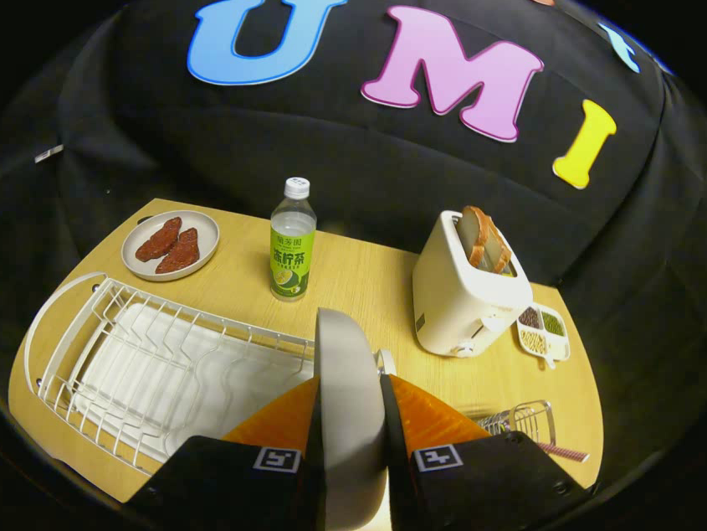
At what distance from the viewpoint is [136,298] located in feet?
1.04

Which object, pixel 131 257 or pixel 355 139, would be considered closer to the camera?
pixel 131 257

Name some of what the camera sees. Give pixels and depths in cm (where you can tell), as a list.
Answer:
- clear bottle (293, 241)
- grey dish (205, 228): 47.9 cm
- dish rack (150, 367): 25.4 cm
- cream toaster (468, 291): 29.7 cm
- small wire basket (522, 419)
- thin reddish handle (564, 452)

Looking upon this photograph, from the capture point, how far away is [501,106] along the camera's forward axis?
1.321ft

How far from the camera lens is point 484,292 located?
29.3 centimetres

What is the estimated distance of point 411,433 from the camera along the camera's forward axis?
8.1 cm

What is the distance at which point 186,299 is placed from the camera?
14.29 inches

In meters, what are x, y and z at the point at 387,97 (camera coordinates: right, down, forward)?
(0.062, -0.357, 0.415)

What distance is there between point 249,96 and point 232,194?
26.5 cm

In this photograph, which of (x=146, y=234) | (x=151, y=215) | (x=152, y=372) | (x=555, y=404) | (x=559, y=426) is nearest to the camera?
(x=152, y=372)

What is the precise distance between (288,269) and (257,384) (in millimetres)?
175

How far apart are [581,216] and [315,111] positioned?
78.0cm

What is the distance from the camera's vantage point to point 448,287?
32.5cm

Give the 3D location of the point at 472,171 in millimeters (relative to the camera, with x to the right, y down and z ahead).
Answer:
(256, -235, 523)

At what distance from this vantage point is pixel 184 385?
0.26 m

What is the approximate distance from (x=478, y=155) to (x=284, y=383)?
1.931 ft

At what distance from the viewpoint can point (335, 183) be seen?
1.824ft

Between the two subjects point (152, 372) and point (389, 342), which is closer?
point (152, 372)
